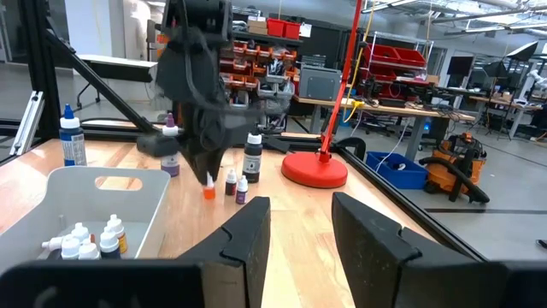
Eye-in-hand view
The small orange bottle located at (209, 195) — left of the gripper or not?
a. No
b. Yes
b
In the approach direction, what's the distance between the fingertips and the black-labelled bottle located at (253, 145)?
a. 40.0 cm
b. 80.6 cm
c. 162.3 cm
a
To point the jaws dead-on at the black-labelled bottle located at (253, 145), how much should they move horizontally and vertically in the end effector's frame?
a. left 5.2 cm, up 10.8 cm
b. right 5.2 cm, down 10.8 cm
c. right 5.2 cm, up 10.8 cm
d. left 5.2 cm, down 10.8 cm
d
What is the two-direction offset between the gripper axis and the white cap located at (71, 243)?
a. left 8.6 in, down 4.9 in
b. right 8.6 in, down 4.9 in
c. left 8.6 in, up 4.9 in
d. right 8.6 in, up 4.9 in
a
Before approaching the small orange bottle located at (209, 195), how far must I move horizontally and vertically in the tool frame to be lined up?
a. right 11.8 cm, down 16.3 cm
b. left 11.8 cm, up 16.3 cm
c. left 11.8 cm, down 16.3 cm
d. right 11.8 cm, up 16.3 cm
c
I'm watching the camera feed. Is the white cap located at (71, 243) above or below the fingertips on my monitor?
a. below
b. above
a
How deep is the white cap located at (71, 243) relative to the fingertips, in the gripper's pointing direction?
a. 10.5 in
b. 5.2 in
b
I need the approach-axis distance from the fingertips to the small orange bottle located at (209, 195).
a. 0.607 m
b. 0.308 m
b
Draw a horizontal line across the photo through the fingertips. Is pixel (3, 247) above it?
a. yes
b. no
b
